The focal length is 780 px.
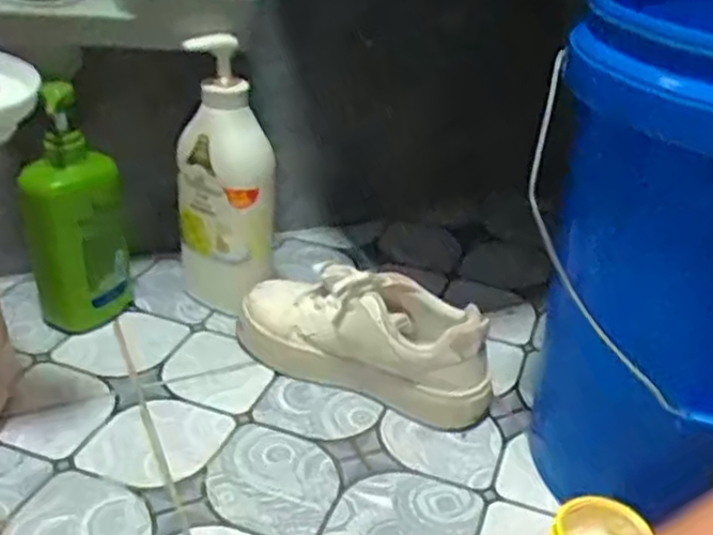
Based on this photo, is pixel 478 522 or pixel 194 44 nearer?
pixel 478 522

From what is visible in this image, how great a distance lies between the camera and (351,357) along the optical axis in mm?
694

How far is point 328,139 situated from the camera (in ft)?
3.282

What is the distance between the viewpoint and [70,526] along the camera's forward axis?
570mm

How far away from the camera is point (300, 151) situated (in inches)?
38.10

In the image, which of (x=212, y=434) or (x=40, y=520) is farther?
(x=212, y=434)

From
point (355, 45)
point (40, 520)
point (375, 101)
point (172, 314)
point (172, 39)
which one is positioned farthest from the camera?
point (375, 101)

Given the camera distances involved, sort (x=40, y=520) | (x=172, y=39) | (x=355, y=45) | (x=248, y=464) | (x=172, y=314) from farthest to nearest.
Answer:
(x=355, y=45) → (x=172, y=314) → (x=172, y=39) → (x=248, y=464) → (x=40, y=520)

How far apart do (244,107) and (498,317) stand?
1.169ft

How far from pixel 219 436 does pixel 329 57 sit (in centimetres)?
46.8

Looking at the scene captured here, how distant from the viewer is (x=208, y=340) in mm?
779

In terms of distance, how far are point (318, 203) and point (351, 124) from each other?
0.118 metres

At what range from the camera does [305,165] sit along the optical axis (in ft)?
3.250

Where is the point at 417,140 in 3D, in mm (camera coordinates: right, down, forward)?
(87, -181, 1112)

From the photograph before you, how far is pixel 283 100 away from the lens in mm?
879

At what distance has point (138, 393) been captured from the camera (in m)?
0.704

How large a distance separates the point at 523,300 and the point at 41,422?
519 mm

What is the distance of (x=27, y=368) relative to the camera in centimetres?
72.0

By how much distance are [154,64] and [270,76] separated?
0.434 ft

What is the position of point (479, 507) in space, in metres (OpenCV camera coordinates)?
(0.096, 0.188, 0.609)

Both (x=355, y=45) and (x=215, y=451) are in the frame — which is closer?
(x=215, y=451)

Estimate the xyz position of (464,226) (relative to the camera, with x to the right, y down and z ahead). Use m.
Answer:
(0.148, -0.057, 1.070)

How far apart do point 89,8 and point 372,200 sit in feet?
1.809
